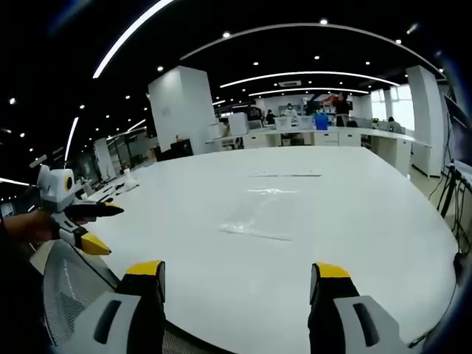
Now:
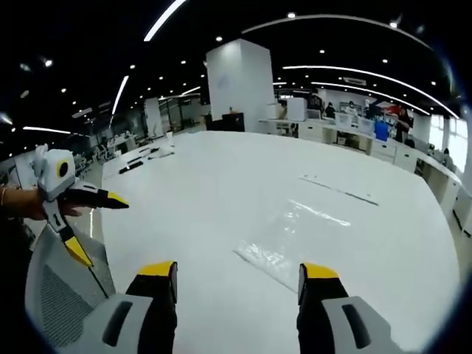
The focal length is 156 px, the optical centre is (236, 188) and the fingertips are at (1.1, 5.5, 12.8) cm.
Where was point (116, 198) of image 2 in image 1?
[113, 205]
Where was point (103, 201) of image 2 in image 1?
[102, 211]
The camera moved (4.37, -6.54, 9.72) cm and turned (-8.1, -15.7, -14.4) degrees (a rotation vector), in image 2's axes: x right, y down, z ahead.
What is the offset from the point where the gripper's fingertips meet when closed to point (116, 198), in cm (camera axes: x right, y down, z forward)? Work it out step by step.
Same point in image 1: (113, 205)
Lens distortion: significant, but it mostly cancels in the depth
Without the rotation = (113, 205) rotated by (8.1, 15.7, 14.4) degrees = (173, 160)
Parallax in x = 173 − 116 = 57 px
Pixels from centre = 173 − 236 = -63 px
Depth = (focal length × move right − pixels from centre × move ahead) / parallax = (156 × 4.37 − (-63) × 9.72) / 57 = (681.72 − (-612.36)) / 57 = 1294.08 / 57 = 22.7 cm
Right of the camera ≈ -22.3 cm
Down from the camera ≈ 1.8 cm
From the fingertips = (right, down, depth) − fingertips = (-22.3, 1.8, 22.7) − (1.1, 5.5, 12.8) = (-23.4, -3.7, 9.9) cm
Would closing now pinch that exact spot? no
